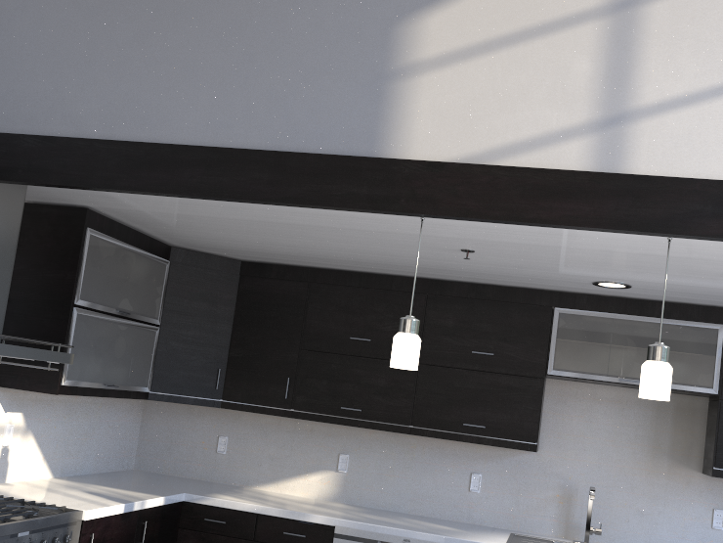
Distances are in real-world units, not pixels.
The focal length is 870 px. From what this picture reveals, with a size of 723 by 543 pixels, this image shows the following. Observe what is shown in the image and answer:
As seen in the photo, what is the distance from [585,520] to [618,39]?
2.98 m

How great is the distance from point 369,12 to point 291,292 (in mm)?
2310

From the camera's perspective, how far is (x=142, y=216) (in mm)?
4319

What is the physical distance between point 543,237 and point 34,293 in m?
2.43

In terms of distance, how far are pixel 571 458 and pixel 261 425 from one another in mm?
1926

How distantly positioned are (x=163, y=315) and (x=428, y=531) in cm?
195

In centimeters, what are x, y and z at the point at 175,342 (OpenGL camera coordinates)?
(-109, -42, -509)

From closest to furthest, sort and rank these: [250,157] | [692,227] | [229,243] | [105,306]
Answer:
[692,227] < [250,157] < [105,306] < [229,243]

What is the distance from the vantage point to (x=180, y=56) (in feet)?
11.1

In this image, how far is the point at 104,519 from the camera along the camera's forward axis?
4.00 m

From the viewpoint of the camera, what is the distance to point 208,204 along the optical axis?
3.81m

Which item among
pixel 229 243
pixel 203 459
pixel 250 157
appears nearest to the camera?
pixel 250 157

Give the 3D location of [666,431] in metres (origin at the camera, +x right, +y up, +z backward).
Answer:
(1.76, -0.92, -4.93)

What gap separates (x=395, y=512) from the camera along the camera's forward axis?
517 centimetres

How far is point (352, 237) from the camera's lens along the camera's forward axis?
4110 millimetres

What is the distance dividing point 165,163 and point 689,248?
205cm

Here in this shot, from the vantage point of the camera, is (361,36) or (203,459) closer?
(361,36)

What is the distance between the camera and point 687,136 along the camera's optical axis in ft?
9.53

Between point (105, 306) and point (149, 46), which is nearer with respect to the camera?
point (149, 46)

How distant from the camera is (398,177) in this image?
121 inches

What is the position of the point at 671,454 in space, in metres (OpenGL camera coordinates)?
(1.78, -1.05, -4.90)

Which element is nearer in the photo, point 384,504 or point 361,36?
point 361,36

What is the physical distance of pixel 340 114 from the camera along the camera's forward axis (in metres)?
3.20
